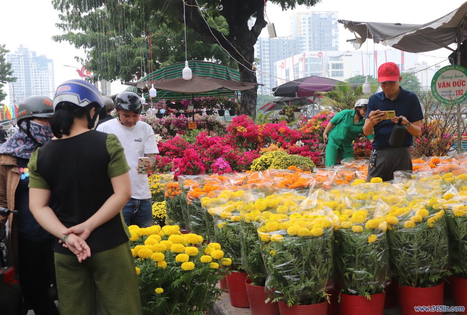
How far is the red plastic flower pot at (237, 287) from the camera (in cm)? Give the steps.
Edge pixels: (235, 271), (239, 307)
Real span ≈ 28.8 cm
Span in the image = sqrt((239 - 235)^2 + (307 - 271)^2) = 36 px
Focal length ≈ 440 px
Distance from the camera = focal length * real span / span in the image = 440 * 28.8 / 36 = 352.0 cm
